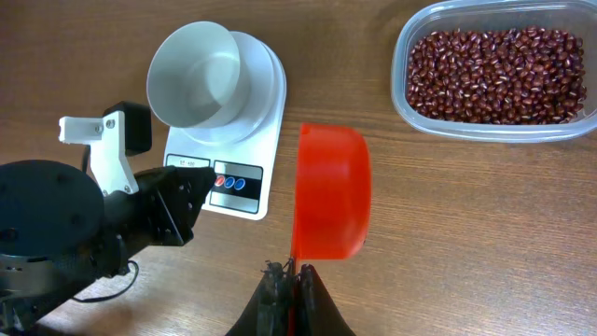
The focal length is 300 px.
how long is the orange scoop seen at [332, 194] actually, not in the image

0.045 meters.

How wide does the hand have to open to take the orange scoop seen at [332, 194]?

0.025 meters.

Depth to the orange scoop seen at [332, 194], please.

0.094 meters.

